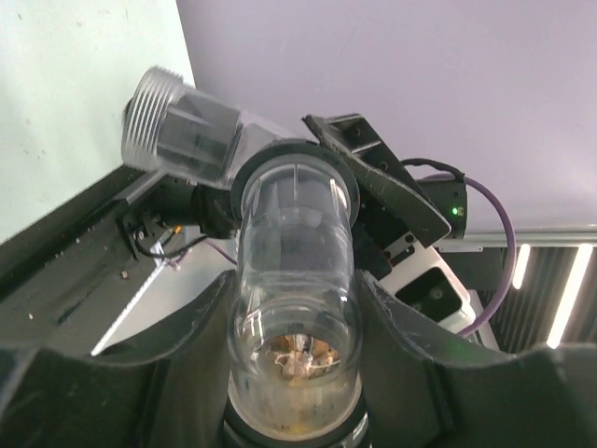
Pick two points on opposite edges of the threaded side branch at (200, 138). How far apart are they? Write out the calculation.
Real span ≈ 4.8 cm
Edges: (181, 177), (220, 101)
Apparent span = √((220 − 181)² + (177 − 101)²) = 85 px
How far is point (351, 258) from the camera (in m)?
0.142
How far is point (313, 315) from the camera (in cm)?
11.1
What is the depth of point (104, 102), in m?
0.441
